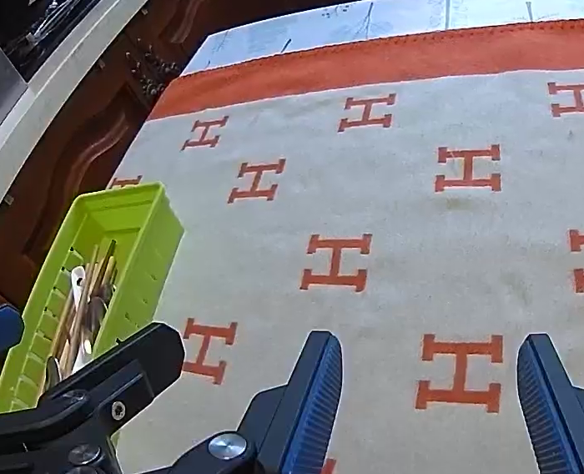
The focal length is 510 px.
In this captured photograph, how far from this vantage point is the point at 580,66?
0.354m

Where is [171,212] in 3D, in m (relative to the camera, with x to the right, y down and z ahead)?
(-0.100, -0.019, 0.414)

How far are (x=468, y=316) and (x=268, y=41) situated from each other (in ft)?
1.438

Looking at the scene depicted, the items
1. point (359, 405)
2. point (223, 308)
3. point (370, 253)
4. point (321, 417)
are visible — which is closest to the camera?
point (321, 417)

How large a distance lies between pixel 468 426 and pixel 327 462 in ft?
0.262

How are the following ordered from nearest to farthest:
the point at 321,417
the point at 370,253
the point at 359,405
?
the point at 321,417
the point at 359,405
the point at 370,253

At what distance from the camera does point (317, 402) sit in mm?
97

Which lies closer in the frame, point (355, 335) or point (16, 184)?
point (355, 335)

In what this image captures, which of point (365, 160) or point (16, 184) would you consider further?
point (16, 184)

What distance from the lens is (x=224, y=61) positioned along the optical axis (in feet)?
1.970

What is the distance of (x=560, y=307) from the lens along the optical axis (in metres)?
0.253

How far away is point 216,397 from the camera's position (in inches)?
12.58

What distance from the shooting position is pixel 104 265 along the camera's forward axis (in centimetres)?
44.1

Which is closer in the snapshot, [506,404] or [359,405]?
[506,404]

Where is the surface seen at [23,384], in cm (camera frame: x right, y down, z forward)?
(-23.2, 11.9, 37.5)

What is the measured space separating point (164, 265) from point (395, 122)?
217 millimetres

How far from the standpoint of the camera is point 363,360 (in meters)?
0.290

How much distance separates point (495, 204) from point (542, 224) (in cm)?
3.6

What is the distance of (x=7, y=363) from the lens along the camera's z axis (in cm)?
36.6

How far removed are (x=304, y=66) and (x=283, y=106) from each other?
0.062 metres

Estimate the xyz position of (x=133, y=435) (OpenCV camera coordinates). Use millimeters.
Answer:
(-118, 135, 330)

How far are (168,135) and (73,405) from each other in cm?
45.6

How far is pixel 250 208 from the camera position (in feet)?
1.343
